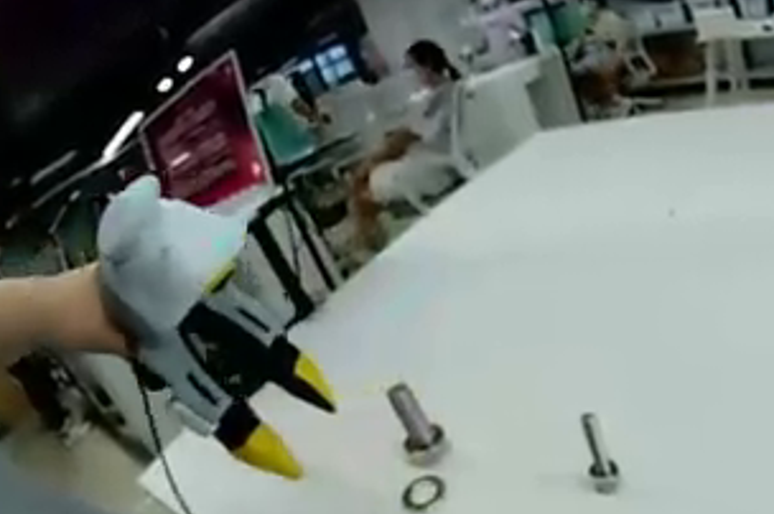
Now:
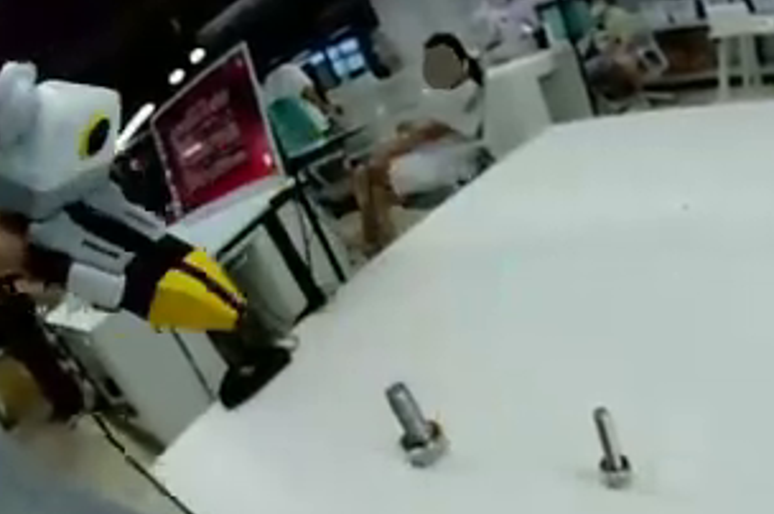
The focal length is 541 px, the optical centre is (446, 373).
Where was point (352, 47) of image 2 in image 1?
[340, 53]
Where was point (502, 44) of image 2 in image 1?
[490, 51]
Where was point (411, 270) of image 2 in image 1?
[403, 277]
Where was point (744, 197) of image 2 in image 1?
[732, 201]
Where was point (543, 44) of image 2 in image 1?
[531, 50]
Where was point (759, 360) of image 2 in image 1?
[749, 362]
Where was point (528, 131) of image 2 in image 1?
[516, 137]
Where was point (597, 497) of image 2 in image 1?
[587, 501]
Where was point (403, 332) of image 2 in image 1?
[394, 339]
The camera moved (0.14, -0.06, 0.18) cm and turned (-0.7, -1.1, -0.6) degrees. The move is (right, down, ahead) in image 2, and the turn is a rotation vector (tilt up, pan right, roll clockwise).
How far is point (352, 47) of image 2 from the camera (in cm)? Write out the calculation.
Same point in image 1: (340, 53)
Lens distortion: too large to triangulate
Depth ≈ 468.4 cm
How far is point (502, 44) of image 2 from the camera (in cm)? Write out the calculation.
Same point in image 1: (490, 51)
Lens distortion: too large to triangulate
Depth ≈ 441.2 cm
